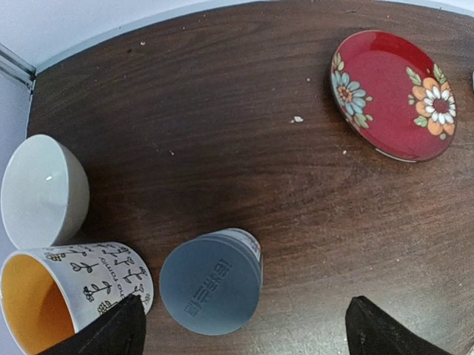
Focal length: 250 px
Q: To get to the patterned mug in this view, which way must the red flowered plate at [392, 92] slide, left or right?
A: Left.
Q: In the image, to move the red flowered plate at [392, 92] to the patterned mug, is the direction down or up?
A: Down.
Q: Depth from the camera, the patterned mug as reference: is the red flowered plate at [392, 92] closer or farther?
A: Farther.
